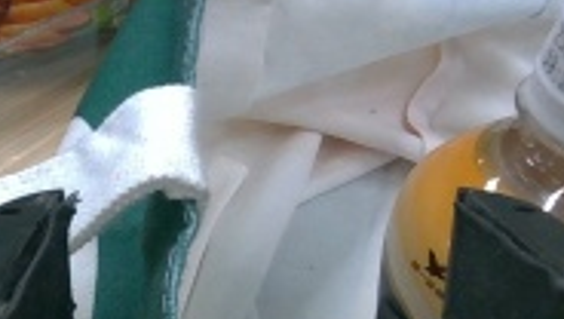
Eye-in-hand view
Is the spot at (329, 228) more in the foreground than the spot at (216, 305)? -> no
Is the spot at (314, 90) more in the foreground than the spot at (185, 142)? -> no
Is the spot at (525, 222) more in the foreground than the spot at (427, 305)? -> yes
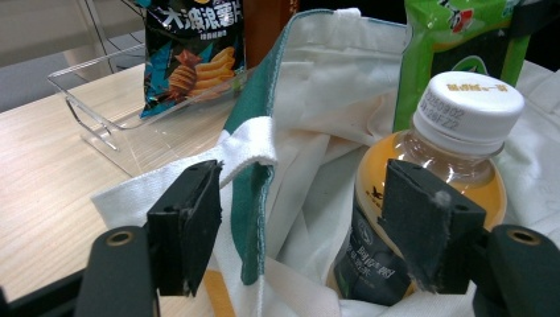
Is the bottle at (371, 248) more in the foreground than the spot at (103, 141)? -> yes
Is the spot at (369, 190) more in the foreground than the spot at (101, 32)? -> yes
Is the spot at (33, 127) more in the foreground than the spot at (507, 70)? -> no
